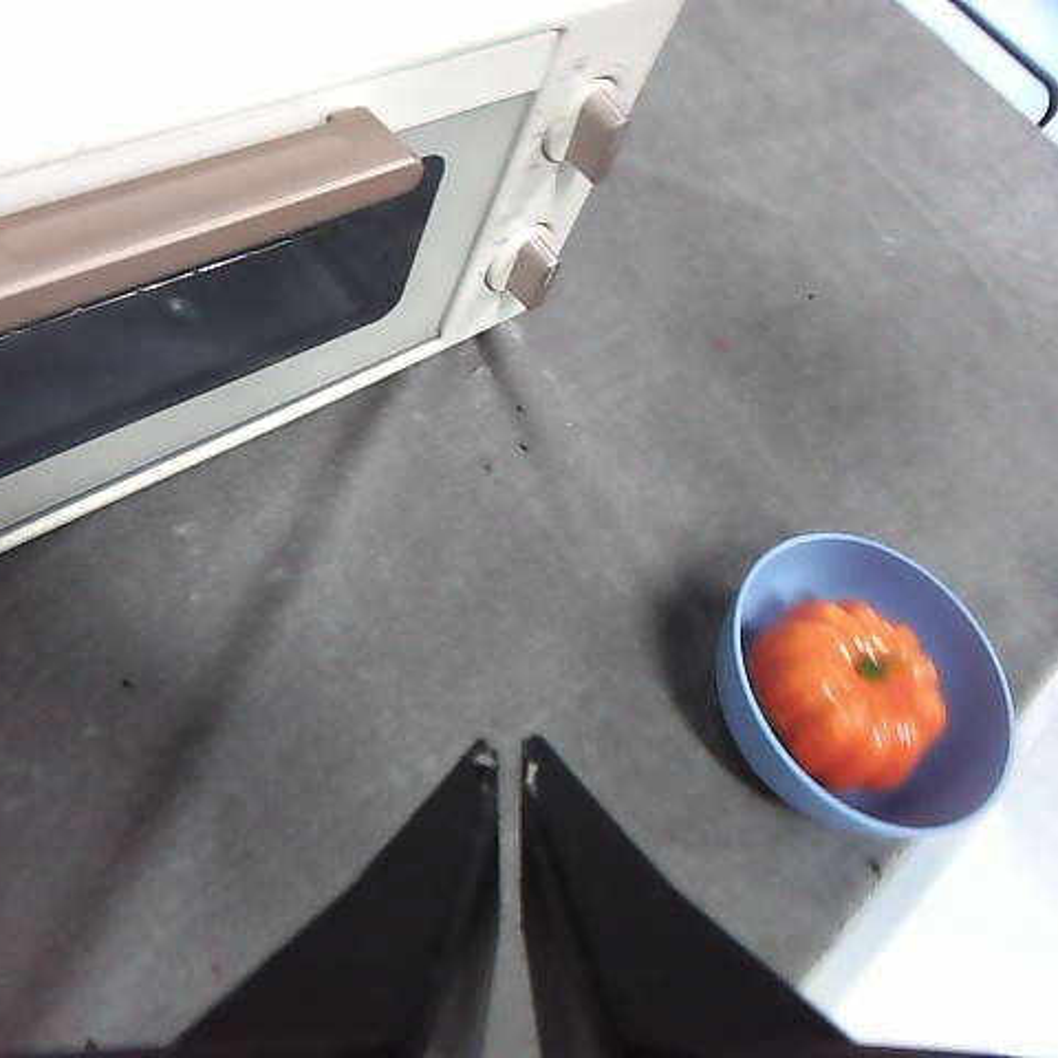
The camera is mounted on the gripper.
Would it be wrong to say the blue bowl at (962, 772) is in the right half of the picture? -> no
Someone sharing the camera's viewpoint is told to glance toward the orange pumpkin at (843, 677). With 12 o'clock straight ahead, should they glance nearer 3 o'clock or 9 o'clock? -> 3 o'clock
